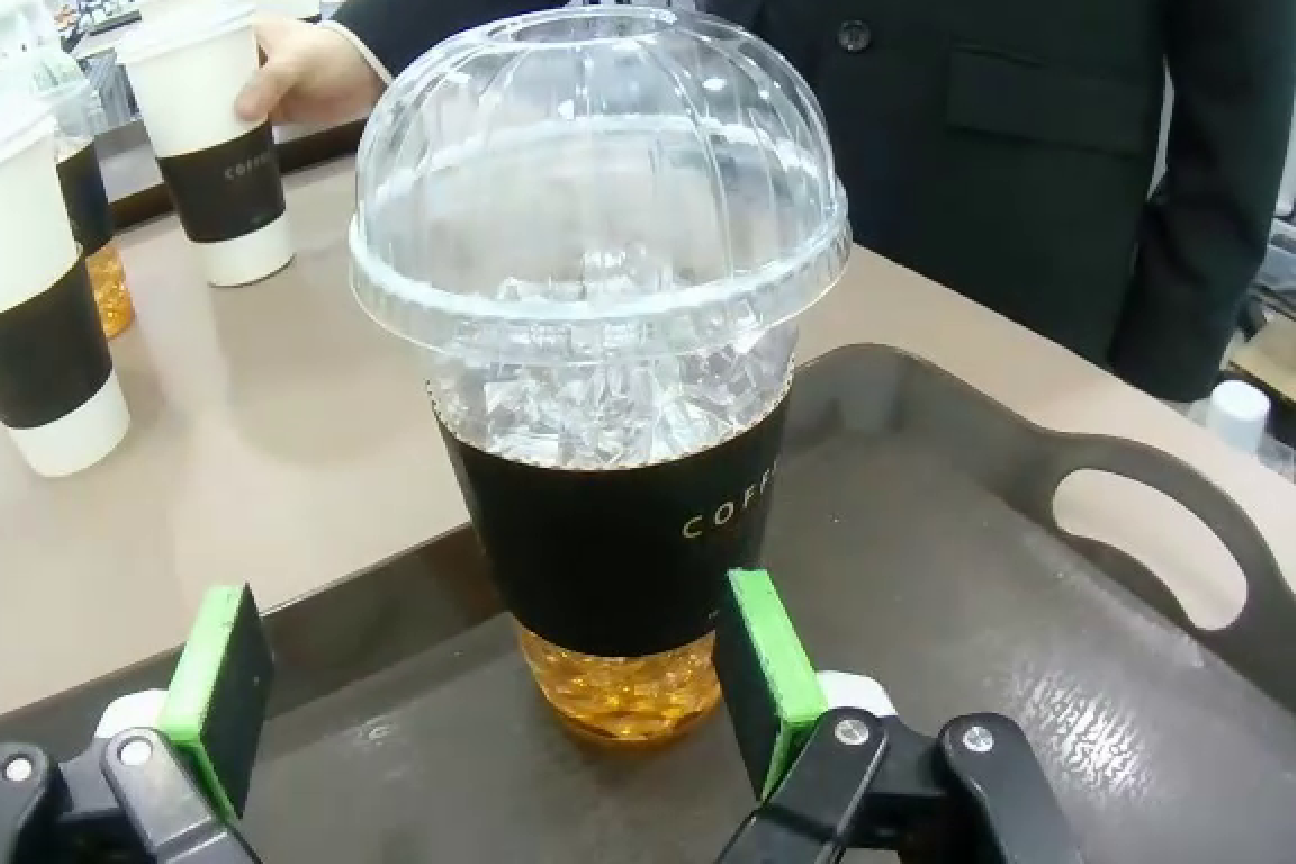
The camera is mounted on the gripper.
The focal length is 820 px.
1. the iced cup at column 599, row 223, width
[A] 3.2 in
[B] 1.0 in
[C] 1.8 in
A
2. Quick one: depth of the iced cup at column 599, row 223?
[A] 4.6 in
[B] 3.1 in
A
3. Find the distance between the tray at column 919, row 554 and the camera.
[A] 10.0 in
[B] 5.4 in
[C] 18.4 in
A
